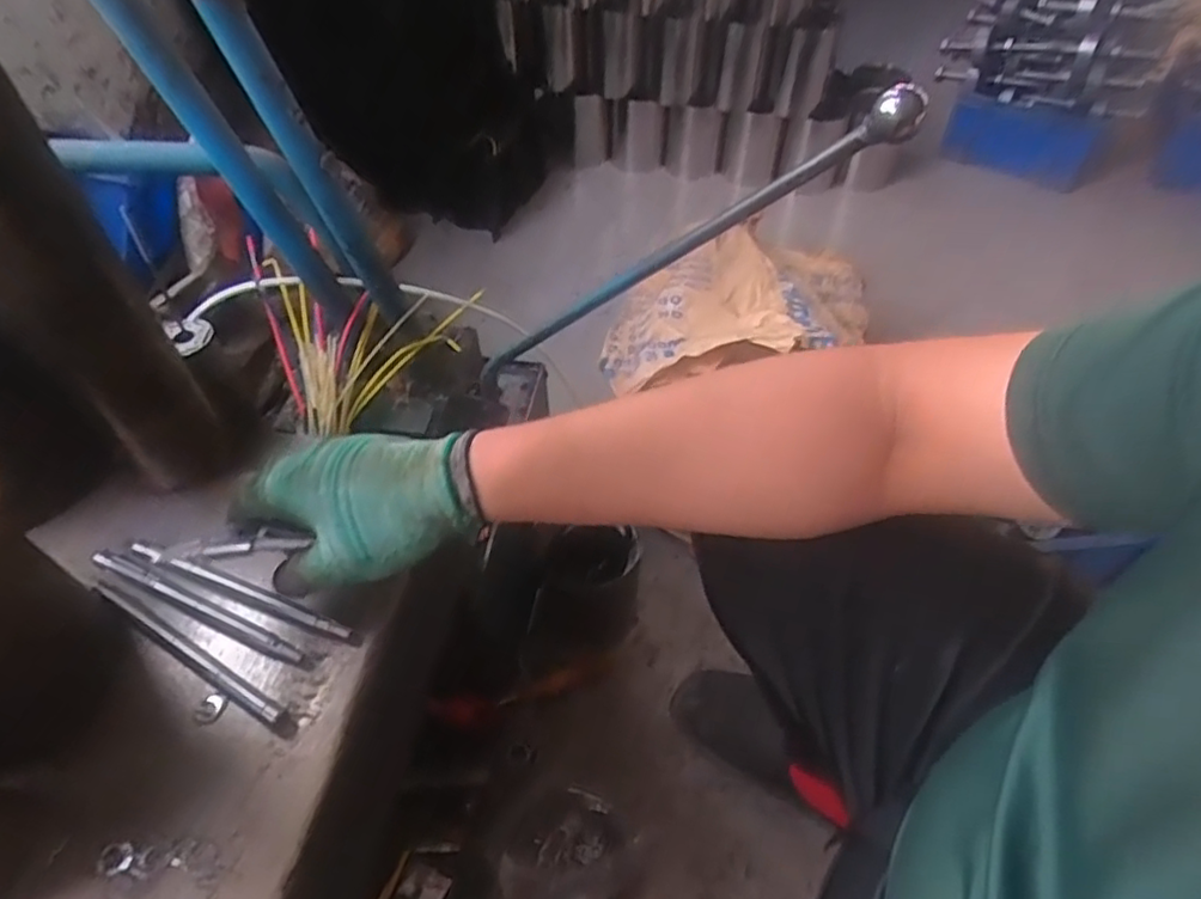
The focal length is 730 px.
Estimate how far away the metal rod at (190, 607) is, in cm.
45.3
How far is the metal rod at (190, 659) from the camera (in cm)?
43.5
